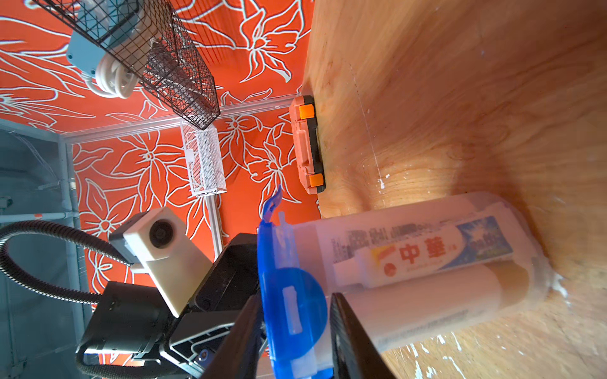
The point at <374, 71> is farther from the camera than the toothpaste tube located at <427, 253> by 14 cm.
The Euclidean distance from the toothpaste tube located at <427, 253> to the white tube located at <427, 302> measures 2 cm.
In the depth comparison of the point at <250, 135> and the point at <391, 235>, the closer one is the point at <391, 235>.
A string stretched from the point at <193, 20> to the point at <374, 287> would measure 58 cm.
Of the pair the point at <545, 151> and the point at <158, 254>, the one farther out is the point at <158, 254>.
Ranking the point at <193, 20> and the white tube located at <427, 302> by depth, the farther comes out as the point at <193, 20>.
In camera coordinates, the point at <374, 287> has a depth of 10 cm.
